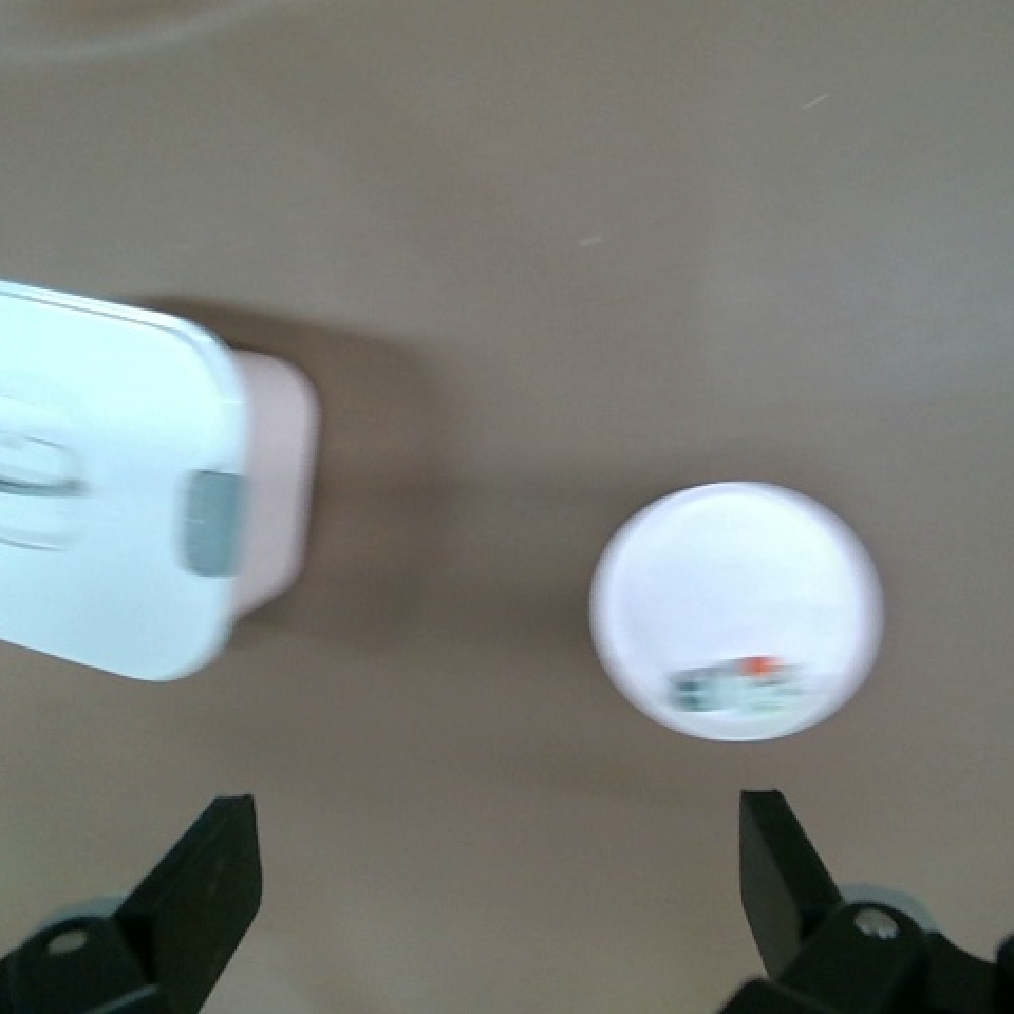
Query: Width across the plate located at 729,556, please. I need it in cm.
Result: 20.0cm.
Query: Let me know the depth of the plate located at 729,556. I need it in cm.
Result: 57.0cm.
